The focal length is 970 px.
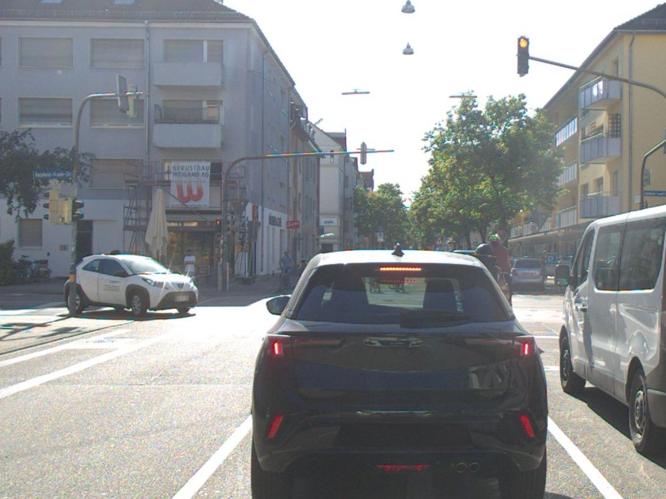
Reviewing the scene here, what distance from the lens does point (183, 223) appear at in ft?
177

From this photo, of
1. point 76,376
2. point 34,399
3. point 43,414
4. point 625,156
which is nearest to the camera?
point 43,414

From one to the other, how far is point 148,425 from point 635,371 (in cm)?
438

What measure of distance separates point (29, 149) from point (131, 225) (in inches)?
221

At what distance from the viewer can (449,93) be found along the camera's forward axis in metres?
47.6

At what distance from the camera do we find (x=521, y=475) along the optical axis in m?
5.45

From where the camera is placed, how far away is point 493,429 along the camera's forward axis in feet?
17.6

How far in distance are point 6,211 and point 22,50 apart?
7.60 metres

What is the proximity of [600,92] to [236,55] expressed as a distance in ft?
59.5

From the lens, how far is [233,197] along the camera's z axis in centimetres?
4831

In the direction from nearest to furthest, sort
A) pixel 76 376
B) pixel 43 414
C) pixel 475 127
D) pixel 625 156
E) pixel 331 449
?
pixel 331 449, pixel 43 414, pixel 76 376, pixel 625 156, pixel 475 127

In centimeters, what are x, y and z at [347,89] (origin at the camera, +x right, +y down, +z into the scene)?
(70, -748, 4795)

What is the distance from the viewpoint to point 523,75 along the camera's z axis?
22.8 meters

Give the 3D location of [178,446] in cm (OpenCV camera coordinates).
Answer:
(-123, 150, 793)

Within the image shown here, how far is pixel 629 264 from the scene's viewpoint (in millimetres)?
8505

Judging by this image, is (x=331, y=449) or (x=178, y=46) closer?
(x=331, y=449)

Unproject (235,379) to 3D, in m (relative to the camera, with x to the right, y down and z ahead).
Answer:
(-1.21, 1.55, 12.30)

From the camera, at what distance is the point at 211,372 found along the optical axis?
1299 centimetres

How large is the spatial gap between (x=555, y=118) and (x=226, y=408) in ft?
211

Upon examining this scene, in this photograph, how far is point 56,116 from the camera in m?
49.2

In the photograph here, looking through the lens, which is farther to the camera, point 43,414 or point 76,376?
point 76,376

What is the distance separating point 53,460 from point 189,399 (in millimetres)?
3411
